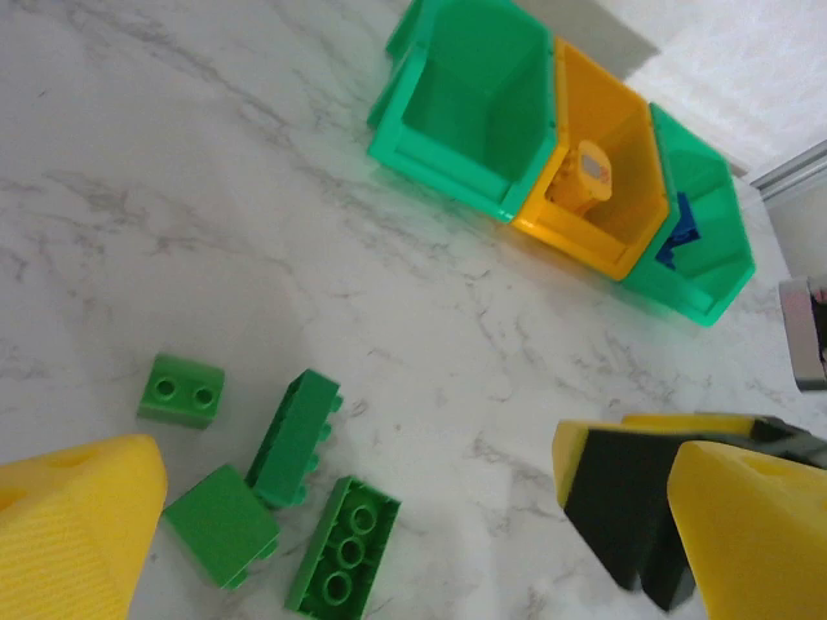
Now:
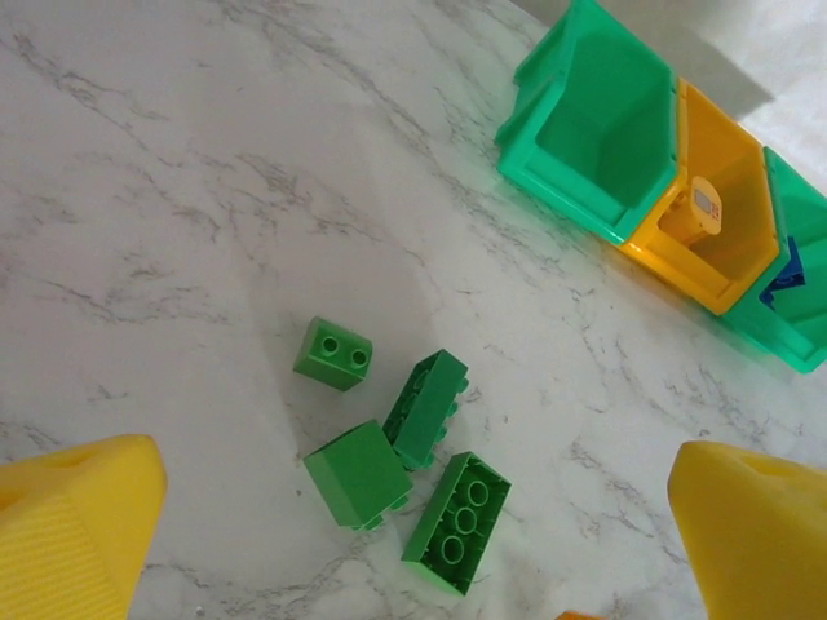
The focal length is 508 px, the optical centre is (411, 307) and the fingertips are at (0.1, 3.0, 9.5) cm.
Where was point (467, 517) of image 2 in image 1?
[352, 548]
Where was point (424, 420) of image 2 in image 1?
[290, 452]
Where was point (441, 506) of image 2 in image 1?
[321, 542]
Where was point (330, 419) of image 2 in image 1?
[186, 464]
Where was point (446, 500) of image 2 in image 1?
[326, 534]
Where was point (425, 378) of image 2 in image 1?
[292, 402]
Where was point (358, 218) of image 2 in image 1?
[208, 230]
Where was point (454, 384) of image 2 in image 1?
[324, 405]
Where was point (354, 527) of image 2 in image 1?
[220, 586]
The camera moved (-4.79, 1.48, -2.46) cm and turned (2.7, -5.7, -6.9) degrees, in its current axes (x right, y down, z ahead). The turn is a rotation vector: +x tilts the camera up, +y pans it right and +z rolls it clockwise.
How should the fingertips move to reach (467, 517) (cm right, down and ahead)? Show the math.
In image 1: (352, 548)
Lens distortion: small
Without the rotation = (352, 548) rotated by (-2.7, 5.7, 6.9) degrees = (372, 570)
Shift in x = 372 - 467 = -95 px
Pixels from centre = 372 - 411 = -39 px
Depth = (focal length * move right - pixels from centre * move ahead) / shift = (508 * (-4.79) - (-39) * (-2.46)) / (-95) = (-2433.32 - 95.94) / (-95) = -2529.26 / (-95) = 26.6 cm
Right of the camera = (x - centre x) * depth / focal length = (467 - 411) * 26.6 / 508 = 2.9 cm
Down from the camera = (y - centre y) * depth / focal length = (517 - 307) * 26.6 / 508 = 11.0 cm
From the fingertips = (right, down, depth) - fingertips = (2.9, 11.0, 26.6) - (0.1, 3.0, 9.5) = (2.8, 8.0, 17.1) cm
Would the fingertips close on that exact spot? no
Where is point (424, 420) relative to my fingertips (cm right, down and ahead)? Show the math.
In image 1: (290, 452)
Lens distortion: small
Without the rotation = (290, 452) rotated by (-2.7, 5.7, 6.9) degrees = (323, 462)
Shift in x = 323 - 424 = -101 px
Pixels from centre = 323 - 411 = -88 px
Depth = (focal length * move right - pixels from centre * move ahead) / shift = (508 * (-4.79) - (-88) * (-2.46)) / (-101) = (-2433.32 - 216.48) / (-101) = -2649.8 / (-101) = 26.2 cm
Right of the camera = (x - centre x) * depth / focal length = (424 - 411) * 26.2 / 508 = 0.7 cm
Down from the camera = (y - centre y) * depth / focal length = (420 - 307) * 26.2 / 508 = 5.8 cm
From the fingertips = (right, down, depth) - fingertips = (0.7, 5.8, 26.2) - (0.1, 3.0, 9.5) = (0.6, 2.8, 16.7) cm
Would the fingertips close on that exact spot? no
